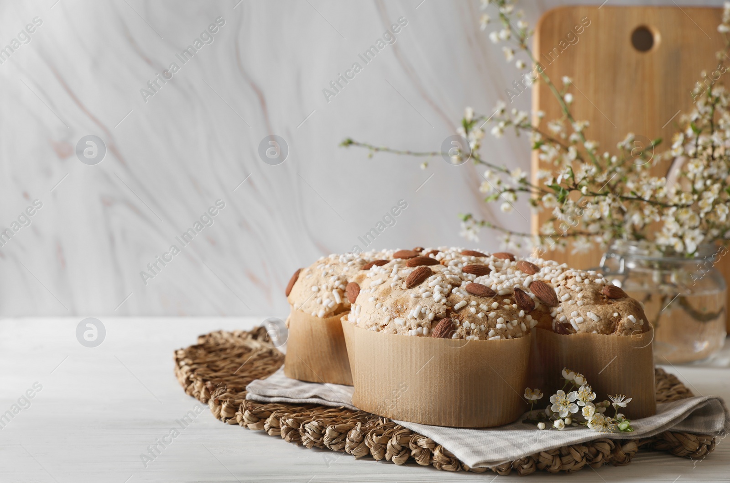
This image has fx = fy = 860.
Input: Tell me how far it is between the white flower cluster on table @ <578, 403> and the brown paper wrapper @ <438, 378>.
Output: 0.099 metres
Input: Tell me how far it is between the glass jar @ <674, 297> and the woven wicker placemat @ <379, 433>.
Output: 0.356 metres
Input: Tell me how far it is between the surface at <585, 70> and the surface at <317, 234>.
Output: 0.345 metres
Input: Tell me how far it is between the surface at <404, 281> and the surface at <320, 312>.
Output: 0.085 metres
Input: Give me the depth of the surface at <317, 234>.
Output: 0.989 metres
